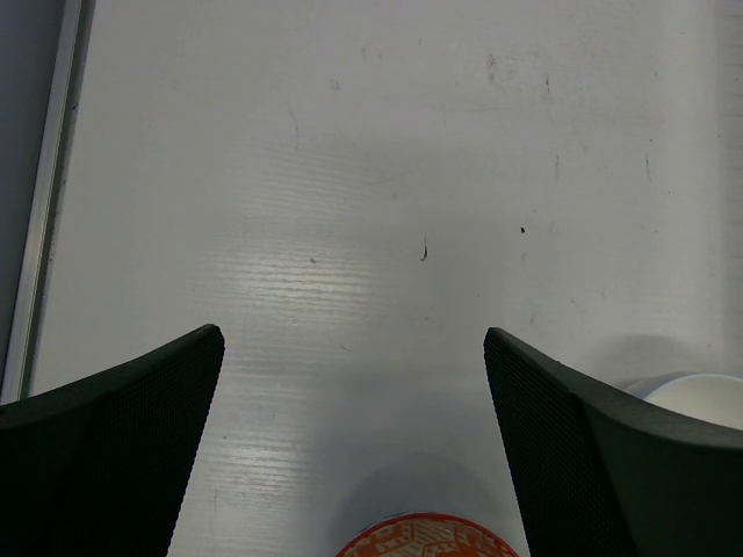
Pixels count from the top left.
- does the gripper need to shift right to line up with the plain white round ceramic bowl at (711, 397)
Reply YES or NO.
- YES
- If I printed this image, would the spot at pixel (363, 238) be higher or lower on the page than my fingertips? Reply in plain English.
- In the image, the spot at pixel (363, 238) appears higher than the fingertips.
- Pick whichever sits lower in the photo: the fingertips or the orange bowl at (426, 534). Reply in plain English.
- In the photo, the orange bowl at (426, 534) appears lower than the fingertips.
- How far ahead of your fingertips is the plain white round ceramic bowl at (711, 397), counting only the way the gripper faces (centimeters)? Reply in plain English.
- Only counting the approach direction, the plain white round ceramic bowl at (711, 397) is forward of the fingertip plane by 2.7 cm.
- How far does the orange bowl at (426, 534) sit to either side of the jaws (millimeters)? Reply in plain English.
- With respect to the gripper tips, the lateral displacement of the orange bowl at (426, 534) is 34 mm to the right.
